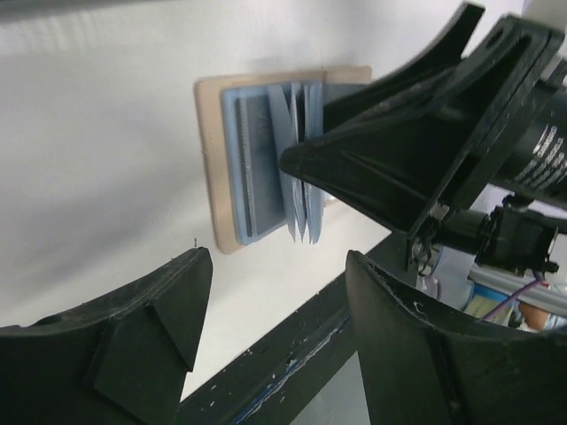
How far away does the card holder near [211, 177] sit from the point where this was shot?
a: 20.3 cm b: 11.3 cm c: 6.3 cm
a
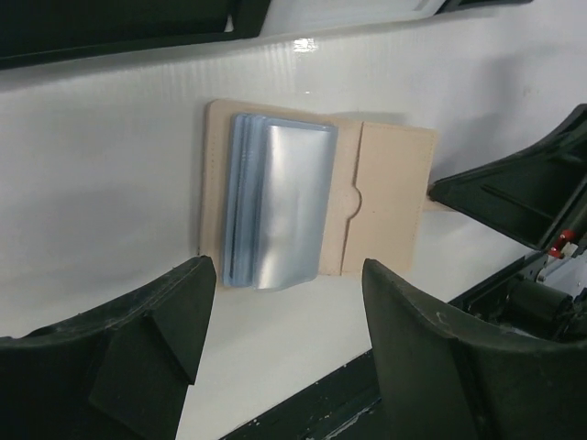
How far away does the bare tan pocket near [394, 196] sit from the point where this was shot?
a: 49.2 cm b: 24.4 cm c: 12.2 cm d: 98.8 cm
b
